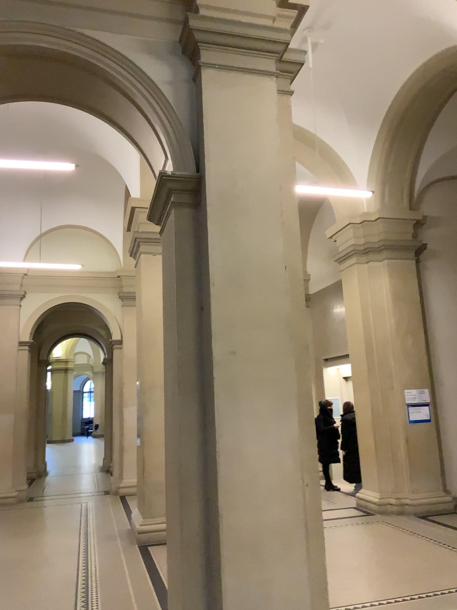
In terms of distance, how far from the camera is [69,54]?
11.1ft

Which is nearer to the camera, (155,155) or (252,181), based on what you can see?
(252,181)

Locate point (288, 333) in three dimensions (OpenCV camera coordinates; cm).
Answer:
(38, 22, 317)

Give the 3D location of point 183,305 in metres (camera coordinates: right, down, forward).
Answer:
(-0.28, 0.04, 3.20)

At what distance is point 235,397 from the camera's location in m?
3.01

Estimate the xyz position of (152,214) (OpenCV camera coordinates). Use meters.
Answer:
(-0.52, -0.58, 3.48)

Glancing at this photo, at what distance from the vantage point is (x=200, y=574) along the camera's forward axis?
9.68 ft

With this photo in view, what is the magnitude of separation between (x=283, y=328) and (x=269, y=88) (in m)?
1.72

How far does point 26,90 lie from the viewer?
3.72 meters

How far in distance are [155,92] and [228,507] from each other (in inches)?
107

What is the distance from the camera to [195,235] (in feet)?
10.7

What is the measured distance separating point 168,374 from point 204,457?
0.55m

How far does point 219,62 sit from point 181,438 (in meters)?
2.49

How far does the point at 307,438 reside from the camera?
10.5 feet

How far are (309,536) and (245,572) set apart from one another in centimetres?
48

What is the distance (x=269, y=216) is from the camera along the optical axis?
130 inches

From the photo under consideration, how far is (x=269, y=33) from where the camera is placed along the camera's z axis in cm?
350

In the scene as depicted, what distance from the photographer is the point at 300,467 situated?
3.07 metres

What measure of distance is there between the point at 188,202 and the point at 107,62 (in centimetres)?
112
